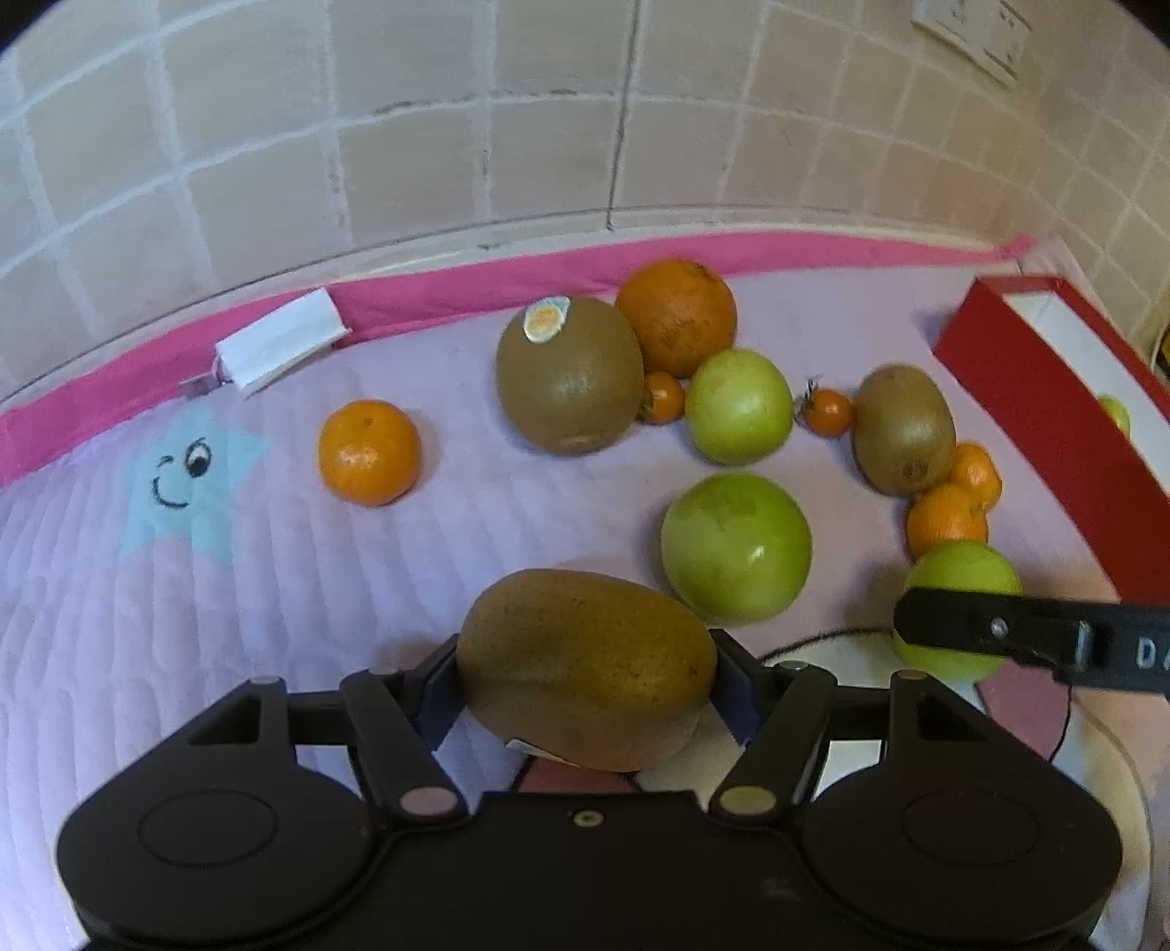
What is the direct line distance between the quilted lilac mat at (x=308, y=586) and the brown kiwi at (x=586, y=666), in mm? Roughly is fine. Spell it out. One hundred nine millimetres.
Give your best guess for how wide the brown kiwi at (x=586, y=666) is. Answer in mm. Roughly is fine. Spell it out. Sixty-one millimetres.
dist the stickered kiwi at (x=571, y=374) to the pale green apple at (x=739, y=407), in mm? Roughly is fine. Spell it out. Sixty-six millimetres.
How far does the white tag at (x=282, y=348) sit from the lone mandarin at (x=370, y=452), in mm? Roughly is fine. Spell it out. Eighty-eight millimetres.
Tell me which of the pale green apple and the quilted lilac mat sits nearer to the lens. The quilted lilac mat.
